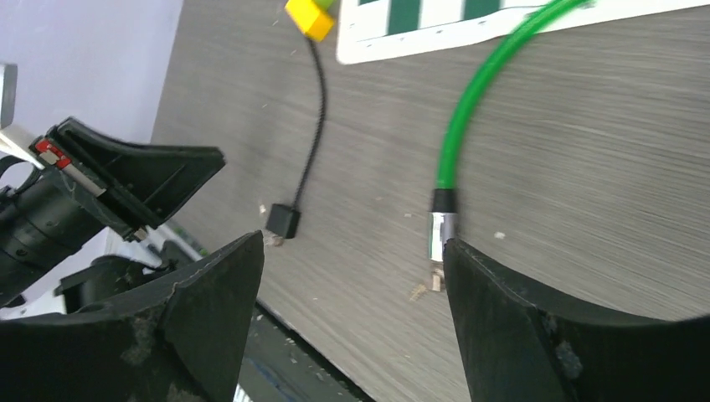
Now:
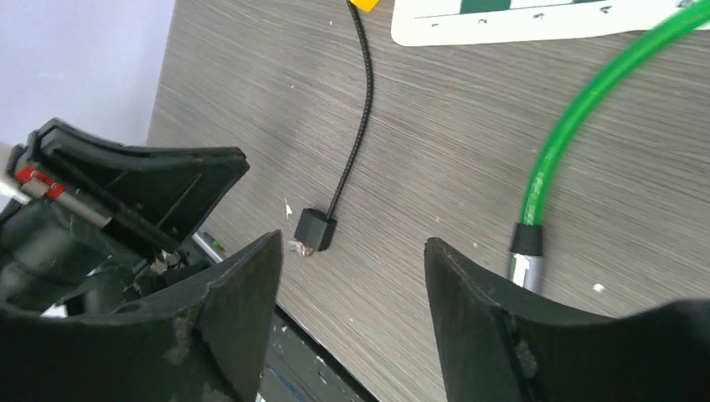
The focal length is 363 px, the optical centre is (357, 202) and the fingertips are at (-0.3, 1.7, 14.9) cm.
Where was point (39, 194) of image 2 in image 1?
[51, 163]
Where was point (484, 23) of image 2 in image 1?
[402, 40]
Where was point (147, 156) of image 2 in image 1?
[140, 147]
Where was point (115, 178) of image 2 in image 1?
[112, 160]
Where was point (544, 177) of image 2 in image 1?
[451, 148]
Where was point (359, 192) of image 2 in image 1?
[318, 185]
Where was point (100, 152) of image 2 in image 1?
[102, 139]
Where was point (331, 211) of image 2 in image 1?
[295, 203]
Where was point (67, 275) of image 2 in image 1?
[68, 238]
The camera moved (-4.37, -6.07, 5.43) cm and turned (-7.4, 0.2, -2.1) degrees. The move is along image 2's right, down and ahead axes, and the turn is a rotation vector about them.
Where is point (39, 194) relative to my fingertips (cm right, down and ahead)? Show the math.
In image 1: (51, 163)
Lens distortion: small
With the camera's turn undone = (51, 163) rotated by (7.4, -0.2, 2.1) degrees = (44, 103)
Shift in y = 103 - 194 = -91 px
Pixels from centre = 103 - 202 = -99 px
Depth = (focal length × move down - pixels from centre × move ahead) / shift = (363 × (-6.07) - (-99) × 5.43) / (-91) = (-2203.41 - (-537.57)) / (-91) = -1665.84 / (-91) = 18.3 cm
Right of the camera ≈ -16.2 cm
Down from the camera ≈ -0.4 cm
Offset = (right, down, depth) - fingertips = (-16.2, -0.4, 18.3) - (-0.3, 1.7, 14.9) = (-15.9, -2.1, 3.4) cm
Would closing now pinch that exact spot? no
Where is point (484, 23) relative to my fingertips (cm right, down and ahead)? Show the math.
In image 1: (402, 40)
Lens distortion: small
With the camera's turn undone = (402, 40) rotated by (7.4, -0.2, 2.1) degrees = (411, -18)
Shift in x = 411 - 484 = -73 px
Pixels from centre = 411 - 357 = 54 px
Depth = (focal length × move right - pixels from centre × move ahead) / shift = (363 × (-4.37) - 54 × 5.43) / (-73) = (-1586.31 - 293.22) / (-73) = -1879.53 / (-73) = 25.7 cm
Right of the camera ≈ 9.1 cm
Down from the camera ≈ -12.8 cm
Offset = (right, down, depth) - fingertips = (9.1, -12.8, 25.7) - (-0.3, 1.7, 14.9) = (9.4, -14.5, 10.8) cm
Would closing now pinch that exact spot? no
